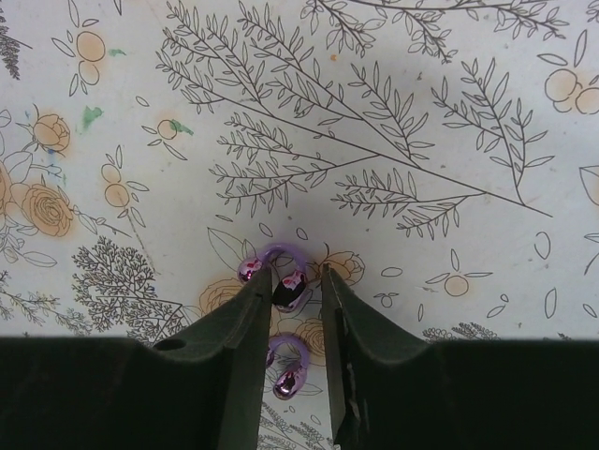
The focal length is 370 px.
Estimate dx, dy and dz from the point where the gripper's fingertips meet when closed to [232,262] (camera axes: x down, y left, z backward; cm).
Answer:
(-0.4, 2.9, -1.6)

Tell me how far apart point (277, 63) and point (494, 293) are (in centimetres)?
12.0

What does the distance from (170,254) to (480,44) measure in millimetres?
147

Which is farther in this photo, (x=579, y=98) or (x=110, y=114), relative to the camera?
(x=110, y=114)

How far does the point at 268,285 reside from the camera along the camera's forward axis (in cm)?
12.7

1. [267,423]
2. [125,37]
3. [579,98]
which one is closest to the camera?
[579,98]

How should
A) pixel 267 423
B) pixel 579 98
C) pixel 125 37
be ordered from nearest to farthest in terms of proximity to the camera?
pixel 579 98
pixel 125 37
pixel 267 423

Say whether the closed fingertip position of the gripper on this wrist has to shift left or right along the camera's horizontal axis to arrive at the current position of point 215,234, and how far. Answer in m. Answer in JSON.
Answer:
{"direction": "left", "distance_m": 0.036}

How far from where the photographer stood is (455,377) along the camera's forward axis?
3.2 centimetres

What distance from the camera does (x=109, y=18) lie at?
0.454ft

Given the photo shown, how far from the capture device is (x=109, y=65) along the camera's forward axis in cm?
14.5

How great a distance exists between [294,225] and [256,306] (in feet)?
0.182

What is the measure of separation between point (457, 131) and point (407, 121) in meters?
0.017

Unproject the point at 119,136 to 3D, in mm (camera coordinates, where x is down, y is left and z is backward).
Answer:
(-39, 77, -155)

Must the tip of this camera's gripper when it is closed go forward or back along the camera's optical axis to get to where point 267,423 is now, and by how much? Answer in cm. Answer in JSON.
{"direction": "forward", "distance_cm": 4.7}

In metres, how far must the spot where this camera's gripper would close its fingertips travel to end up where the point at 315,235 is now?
0.018

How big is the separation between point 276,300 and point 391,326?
73mm

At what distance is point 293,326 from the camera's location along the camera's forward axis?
0.169 m

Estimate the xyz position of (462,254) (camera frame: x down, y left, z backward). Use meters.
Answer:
(0.010, -0.062, -0.140)

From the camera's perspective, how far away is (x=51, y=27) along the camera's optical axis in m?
0.145

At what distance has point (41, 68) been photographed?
15.2 cm

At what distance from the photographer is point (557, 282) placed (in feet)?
0.446

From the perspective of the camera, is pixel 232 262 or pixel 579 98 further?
pixel 232 262

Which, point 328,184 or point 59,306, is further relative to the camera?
point 59,306

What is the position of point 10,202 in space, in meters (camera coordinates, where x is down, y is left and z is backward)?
(-0.013, 0.144, -0.182)

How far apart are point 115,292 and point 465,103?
0.587ft

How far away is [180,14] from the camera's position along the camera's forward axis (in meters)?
0.132
